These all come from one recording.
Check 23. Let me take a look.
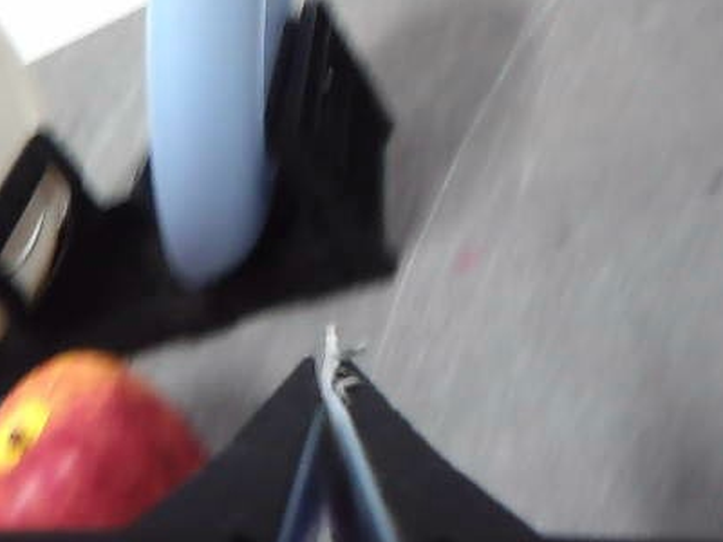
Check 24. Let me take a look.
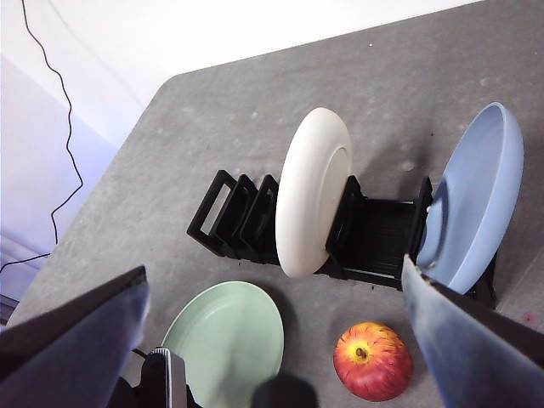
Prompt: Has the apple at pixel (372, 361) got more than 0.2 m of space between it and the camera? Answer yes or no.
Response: Yes

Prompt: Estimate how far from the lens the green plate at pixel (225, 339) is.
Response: I'd estimate 0.529 m.

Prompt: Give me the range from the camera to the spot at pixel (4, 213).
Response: The camera is 1.318 m from the spot at pixel (4, 213).

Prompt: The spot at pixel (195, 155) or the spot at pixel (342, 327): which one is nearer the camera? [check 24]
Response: The spot at pixel (342, 327) is closest.

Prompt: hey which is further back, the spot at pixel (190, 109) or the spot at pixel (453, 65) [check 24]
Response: Farther: the spot at pixel (190, 109)

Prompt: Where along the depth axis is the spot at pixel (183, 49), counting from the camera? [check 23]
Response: Close to 0.230 m.

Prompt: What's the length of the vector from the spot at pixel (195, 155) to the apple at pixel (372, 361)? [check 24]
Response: Straight line: 0.595 m.

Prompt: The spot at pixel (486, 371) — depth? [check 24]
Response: It's 0.091 m away.

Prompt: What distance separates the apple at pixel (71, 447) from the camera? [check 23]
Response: 0.241 m, roughly.

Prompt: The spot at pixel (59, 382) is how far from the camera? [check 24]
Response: Close to 0.084 m.

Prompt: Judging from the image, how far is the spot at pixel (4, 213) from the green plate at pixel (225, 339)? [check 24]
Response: They're about 1.181 m apart.

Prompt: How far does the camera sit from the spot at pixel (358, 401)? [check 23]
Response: Roughly 0.113 m from the viewpoint.

